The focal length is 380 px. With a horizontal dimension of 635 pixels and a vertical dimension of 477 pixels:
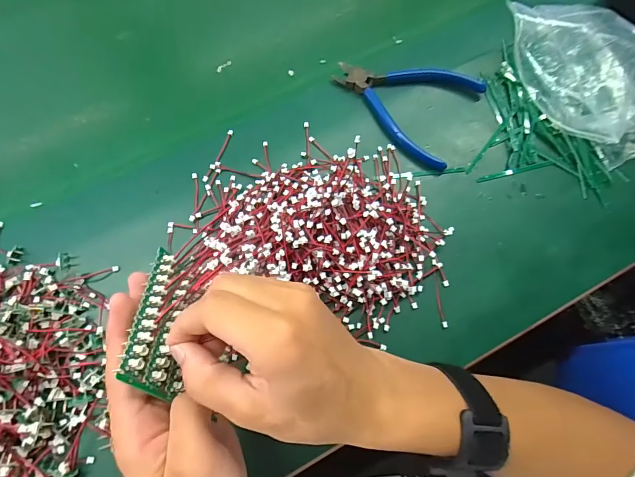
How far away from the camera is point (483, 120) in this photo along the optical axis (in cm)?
37.6

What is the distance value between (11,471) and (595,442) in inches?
15.72

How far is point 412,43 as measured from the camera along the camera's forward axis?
0.412 meters

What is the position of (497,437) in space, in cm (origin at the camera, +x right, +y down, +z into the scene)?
(10.4, 11.4, 21.6)

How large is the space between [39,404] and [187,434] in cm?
15.4

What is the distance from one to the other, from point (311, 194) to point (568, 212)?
9.78 inches

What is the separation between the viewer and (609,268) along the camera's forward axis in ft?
1.077

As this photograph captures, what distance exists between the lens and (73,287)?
0.318 metres

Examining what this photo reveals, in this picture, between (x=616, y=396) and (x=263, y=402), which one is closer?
(x=263, y=402)

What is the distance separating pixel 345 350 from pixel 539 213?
0.874 feet

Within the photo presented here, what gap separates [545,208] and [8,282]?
47.6 centimetres

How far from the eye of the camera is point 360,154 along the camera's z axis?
14.28 inches

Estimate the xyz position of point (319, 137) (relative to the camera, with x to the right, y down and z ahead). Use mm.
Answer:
(2, -98, 366)

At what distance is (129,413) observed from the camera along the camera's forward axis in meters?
0.201

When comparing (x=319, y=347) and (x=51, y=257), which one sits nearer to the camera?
(x=319, y=347)

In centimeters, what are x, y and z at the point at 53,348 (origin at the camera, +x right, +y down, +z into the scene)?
(-20.7, 8.6, 29.5)

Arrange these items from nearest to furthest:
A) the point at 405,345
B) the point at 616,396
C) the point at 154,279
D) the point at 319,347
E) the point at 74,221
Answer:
the point at 319,347 → the point at 154,279 → the point at 405,345 → the point at 74,221 → the point at 616,396

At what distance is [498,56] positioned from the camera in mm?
401

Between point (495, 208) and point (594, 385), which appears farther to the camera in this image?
point (594, 385)

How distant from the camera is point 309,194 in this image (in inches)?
12.21

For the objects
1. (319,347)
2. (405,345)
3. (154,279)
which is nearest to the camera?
(319,347)

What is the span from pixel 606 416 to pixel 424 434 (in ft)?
0.519

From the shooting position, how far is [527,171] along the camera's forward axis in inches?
14.29
